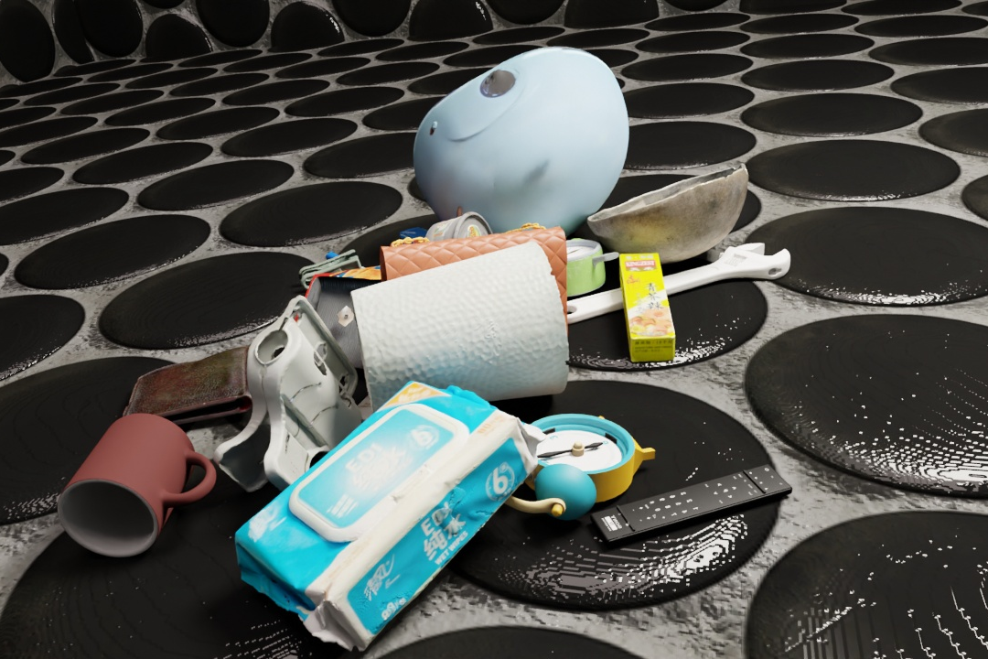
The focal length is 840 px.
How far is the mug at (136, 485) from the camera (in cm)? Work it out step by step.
Edge pixels: (71, 537), (185, 432)
Actual span across the view ≈ 11.7 cm
Span in pixels = √((185 − 71)² + (537 − 432)²) = 155 px
Distance = focal length × actual span ÷ span in pixels = 840 × 11.7 ÷ 155 = 63.4 cm
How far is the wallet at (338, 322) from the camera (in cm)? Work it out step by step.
Edge pixels: (355, 278), (355, 368)
Actual span across the view ≈ 9.0 cm
Span in pixels = 368 − 278 = 90 px
Distance = focal length × actual span ÷ span in pixels = 840 × 9.0 ÷ 90 = 84.0 cm
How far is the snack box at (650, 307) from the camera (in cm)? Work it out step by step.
Edge pixels: (641, 253), (654, 362)
Actual span across the view ≈ 10.7 cm
Span in pixels = √((654 − 641)² + (362 − 253)²) = 110 px
Distance = focal length × actual span ÷ span in pixels = 840 × 10.7 ÷ 110 = 81.7 cm
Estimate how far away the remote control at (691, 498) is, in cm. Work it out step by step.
Edge pixels: (598, 529), (781, 476)
Actual span across the view ≈ 13.3 cm
Span in pixels = √((781 − 598)² + (529 − 476)²) = 191 px
Distance = focal length × actual span ÷ span in pixels = 840 × 13.3 ÷ 191 = 58.5 cm
